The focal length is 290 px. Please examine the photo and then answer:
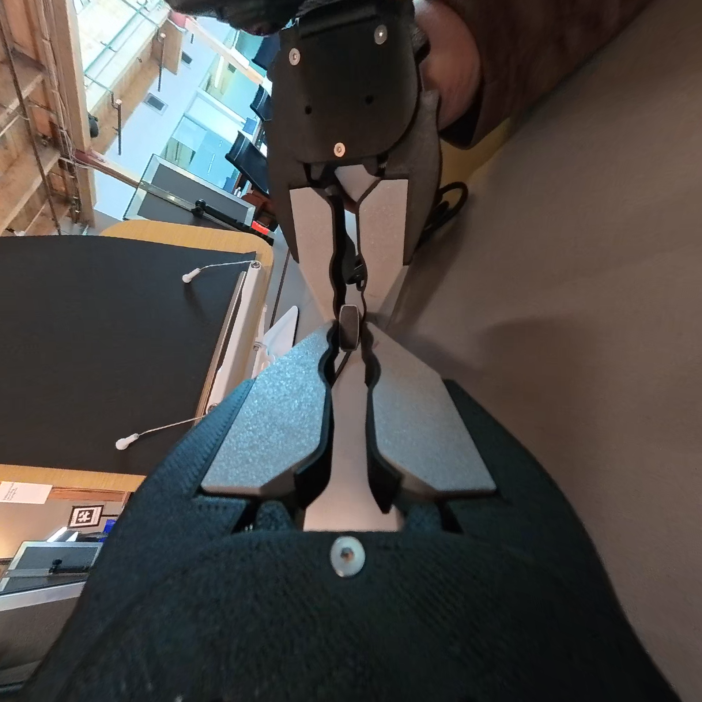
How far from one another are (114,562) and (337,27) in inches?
7.51

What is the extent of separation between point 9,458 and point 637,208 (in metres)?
0.49

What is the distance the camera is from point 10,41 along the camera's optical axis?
3.44 m

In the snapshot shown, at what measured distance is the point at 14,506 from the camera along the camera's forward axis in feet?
12.40

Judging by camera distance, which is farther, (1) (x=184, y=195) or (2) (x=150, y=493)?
(1) (x=184, y=195)

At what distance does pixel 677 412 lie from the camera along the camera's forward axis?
103 mm

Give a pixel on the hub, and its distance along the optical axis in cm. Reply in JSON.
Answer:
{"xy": [348, 327], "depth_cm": 13.4}

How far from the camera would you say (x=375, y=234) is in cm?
15.5

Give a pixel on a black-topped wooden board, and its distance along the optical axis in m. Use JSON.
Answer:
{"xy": [95, 342], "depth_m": 0.330}

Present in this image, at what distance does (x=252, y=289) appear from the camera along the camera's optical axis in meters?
0.36

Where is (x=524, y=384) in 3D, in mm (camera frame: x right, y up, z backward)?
(87, -17, -148)

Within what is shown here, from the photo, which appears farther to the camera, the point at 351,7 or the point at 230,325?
the point at 230,325

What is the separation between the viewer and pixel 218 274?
0.39m

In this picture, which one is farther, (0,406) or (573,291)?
(0,406)

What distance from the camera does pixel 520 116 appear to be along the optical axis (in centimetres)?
20.7

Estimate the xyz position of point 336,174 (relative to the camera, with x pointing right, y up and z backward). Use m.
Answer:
(-0.008, 0.099, -0.165)

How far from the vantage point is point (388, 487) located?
0.236ft

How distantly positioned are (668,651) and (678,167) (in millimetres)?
178

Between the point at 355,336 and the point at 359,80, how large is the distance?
0.366 ft
